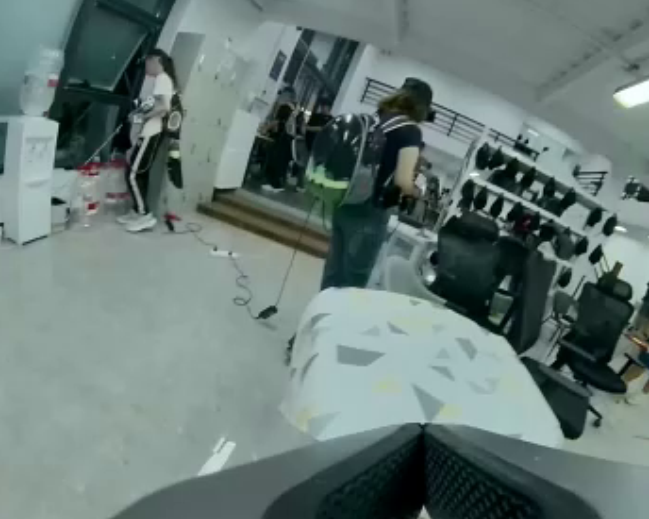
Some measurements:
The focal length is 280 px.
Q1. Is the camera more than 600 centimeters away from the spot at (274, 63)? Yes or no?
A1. No.

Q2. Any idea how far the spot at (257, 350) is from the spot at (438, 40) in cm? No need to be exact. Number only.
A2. 371

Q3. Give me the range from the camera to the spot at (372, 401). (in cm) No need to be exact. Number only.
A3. 47

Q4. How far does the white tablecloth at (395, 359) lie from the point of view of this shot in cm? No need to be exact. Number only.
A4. 59

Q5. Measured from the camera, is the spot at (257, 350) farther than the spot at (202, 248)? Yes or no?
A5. No.

